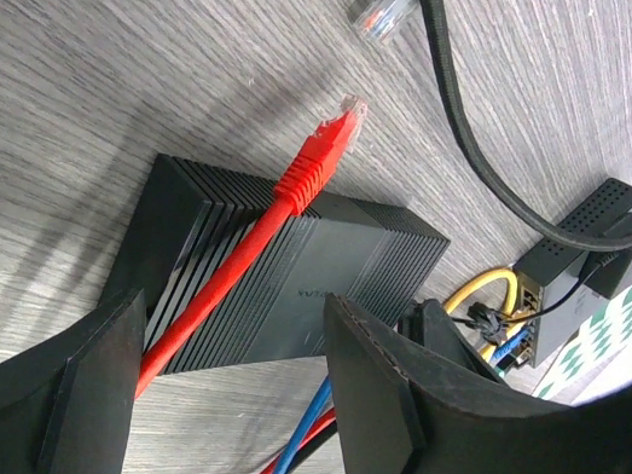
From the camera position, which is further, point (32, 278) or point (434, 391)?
point (32, 278)

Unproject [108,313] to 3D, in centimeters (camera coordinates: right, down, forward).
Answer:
(-4.7, 1.7, 11.2)

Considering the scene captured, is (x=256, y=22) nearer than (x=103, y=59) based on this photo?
No

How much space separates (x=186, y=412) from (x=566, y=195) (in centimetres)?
28.5

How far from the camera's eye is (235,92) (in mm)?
155

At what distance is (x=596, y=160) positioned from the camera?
0.369 metres

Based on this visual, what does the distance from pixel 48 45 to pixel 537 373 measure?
63.9 centimetres

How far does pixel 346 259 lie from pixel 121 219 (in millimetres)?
84

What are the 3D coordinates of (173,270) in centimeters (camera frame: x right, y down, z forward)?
(-4.0, 0.9, 14.2)

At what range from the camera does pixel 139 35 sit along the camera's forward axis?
12.7 centimetres

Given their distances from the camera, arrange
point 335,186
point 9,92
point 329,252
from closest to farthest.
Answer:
point 9,92 < point 329,252 < point 335,186

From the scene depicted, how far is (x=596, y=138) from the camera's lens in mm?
348

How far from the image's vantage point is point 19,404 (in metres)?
0.061

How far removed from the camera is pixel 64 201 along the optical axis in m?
0.138

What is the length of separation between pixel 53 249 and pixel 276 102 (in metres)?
0.083

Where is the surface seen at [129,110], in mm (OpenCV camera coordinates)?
(-51, -34, 136)

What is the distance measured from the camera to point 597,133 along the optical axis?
0.345 metres

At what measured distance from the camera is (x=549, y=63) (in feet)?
0.860

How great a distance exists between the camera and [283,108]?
0.562ft

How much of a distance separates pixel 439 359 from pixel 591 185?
347mm

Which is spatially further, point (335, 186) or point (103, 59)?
point (335, 186)

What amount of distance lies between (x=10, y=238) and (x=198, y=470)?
19.2cm

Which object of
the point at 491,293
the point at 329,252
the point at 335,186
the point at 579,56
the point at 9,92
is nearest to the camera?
the point at 9,92
